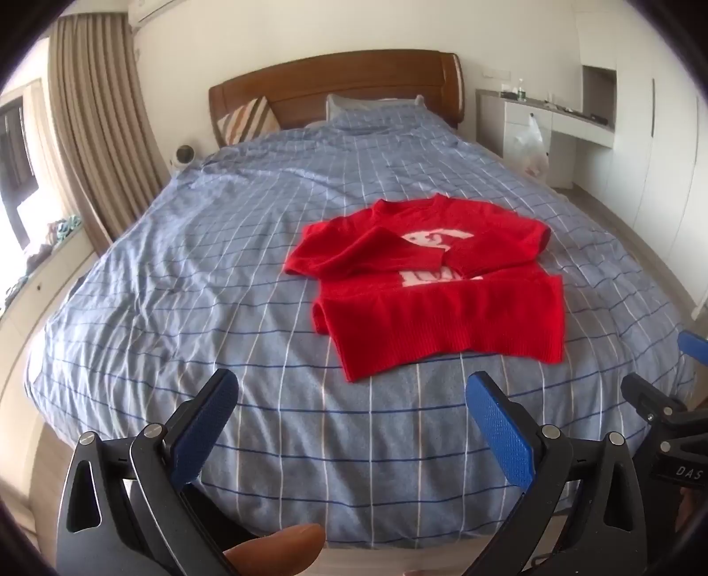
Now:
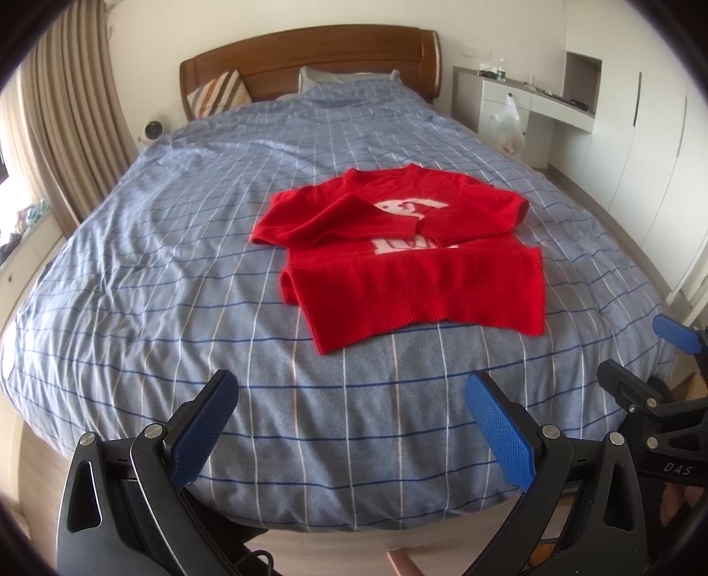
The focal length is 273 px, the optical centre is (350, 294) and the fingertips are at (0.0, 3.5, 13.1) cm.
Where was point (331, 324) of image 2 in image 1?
[359, 353]
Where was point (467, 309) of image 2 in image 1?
[489, 339]
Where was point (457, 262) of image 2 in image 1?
[480, 294]
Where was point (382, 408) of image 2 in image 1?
[405, 433]
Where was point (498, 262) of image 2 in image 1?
[520, 292]
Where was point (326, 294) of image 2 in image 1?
[355, 325]
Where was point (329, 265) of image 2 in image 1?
[359, 296]
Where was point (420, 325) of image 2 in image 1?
[444, 356]
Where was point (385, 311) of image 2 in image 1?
[411, 341]
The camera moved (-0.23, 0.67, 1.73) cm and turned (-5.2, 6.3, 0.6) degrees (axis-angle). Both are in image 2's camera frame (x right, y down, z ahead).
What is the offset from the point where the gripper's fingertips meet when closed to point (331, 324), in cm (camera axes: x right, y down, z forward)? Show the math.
In image 1: (359, 353)
Lens distortion: small
Without the rotation = (359, 353) rotated by (5.2, -6.3, -0.6) degrees = (329, 328)
Disparity in y = 328 - 324 = 4 px, too small to triangulate
Depth ≈ 26.3 cm
Right of the camera = (x - centre x) * depth / focal length = (331 - 350) * 26.3 / 273 = -1.8 cm
Down from the camera = (y - centre y) * depth / focal length = (324 - 294) * 26.3 / 273 = 2.9 cm
Offset = (right, down, depth) - fingertips = (-1.8, 2.9, 26.3) - (0.0, 3.5, 13.1) = (-1.8, -0.6, 13.2) cm
Between the fingers? no
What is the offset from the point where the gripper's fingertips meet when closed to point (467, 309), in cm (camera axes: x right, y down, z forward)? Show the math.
In image 1: (489, 339)
Lens distortion: too large to triangulate
Depth ≈ 27.4 cm
Right of the camera ≈ 12.6 cm
Down from the camera ≈ 1.6 cm
Offset = (right, down, depth) - fingertips = (12.6, 1.6, 27.4) - (0.0, 3.5, 13.1) = (12.6, -1.9, 14.3) cm
Between the fingers? no
